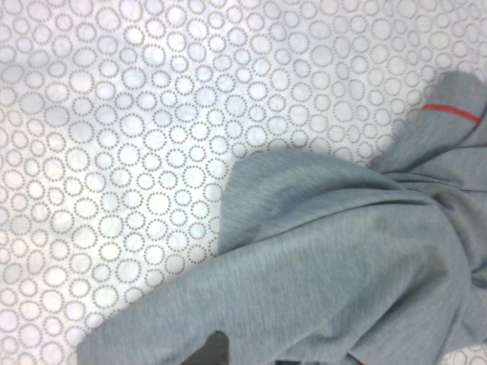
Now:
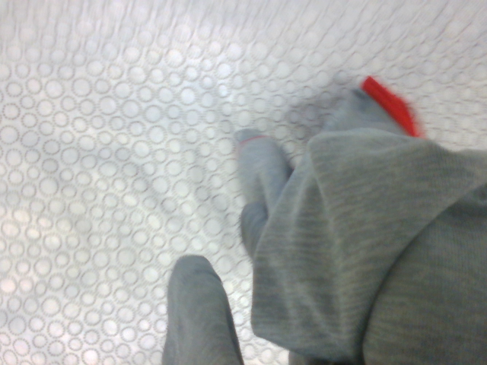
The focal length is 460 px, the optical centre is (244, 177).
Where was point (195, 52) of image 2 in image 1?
out of view
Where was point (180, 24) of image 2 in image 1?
out of view
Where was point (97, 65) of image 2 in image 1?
out of view
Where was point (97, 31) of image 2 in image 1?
out of view
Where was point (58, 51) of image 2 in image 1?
out of view
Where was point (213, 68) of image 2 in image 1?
out of view
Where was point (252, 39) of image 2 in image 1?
out of view
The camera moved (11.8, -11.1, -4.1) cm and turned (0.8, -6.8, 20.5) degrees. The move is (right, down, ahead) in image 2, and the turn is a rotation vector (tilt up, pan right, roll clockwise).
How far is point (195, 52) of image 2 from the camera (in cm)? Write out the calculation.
Match in image 1: out of view, so can't triangulate
Estimated depth ~ 37.7 cm
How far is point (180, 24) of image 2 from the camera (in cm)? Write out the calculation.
Match in image 1: out of view, so can't triangulate
Estimated depth ~ 37.1 cm
